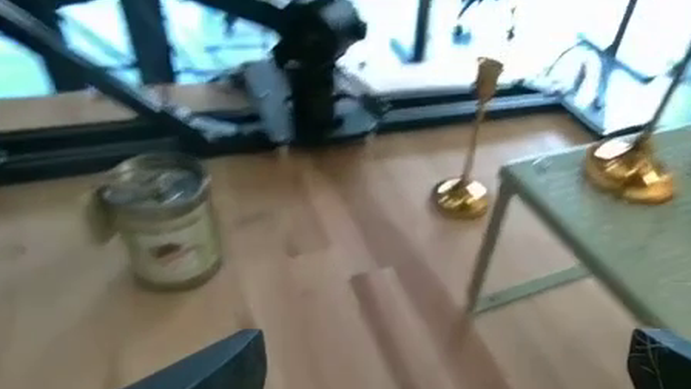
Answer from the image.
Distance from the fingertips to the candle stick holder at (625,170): 28 centimeters.
